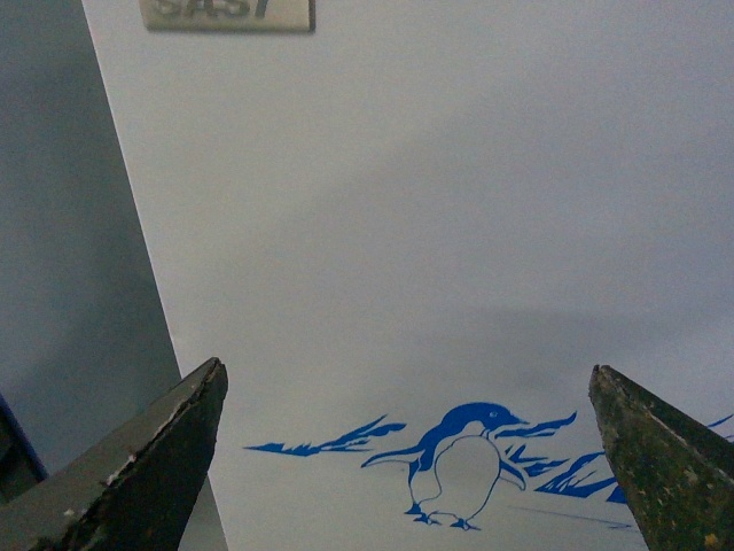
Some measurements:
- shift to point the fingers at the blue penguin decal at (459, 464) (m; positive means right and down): (0.051, 0.178)
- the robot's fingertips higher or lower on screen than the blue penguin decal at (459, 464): higher
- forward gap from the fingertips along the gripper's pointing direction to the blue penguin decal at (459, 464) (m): 0.118
